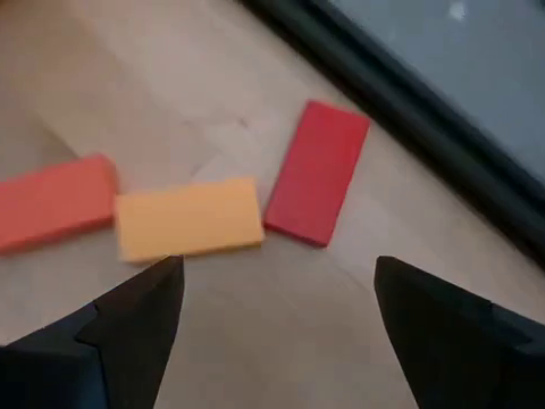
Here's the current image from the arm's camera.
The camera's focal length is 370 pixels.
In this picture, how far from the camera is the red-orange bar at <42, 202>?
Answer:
148 millimetres
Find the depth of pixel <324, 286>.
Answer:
164 millimetres
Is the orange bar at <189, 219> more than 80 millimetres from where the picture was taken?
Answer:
Yes
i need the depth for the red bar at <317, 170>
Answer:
158 millimetres
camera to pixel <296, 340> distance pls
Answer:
160 millimetres
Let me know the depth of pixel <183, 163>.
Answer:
170 millimetres
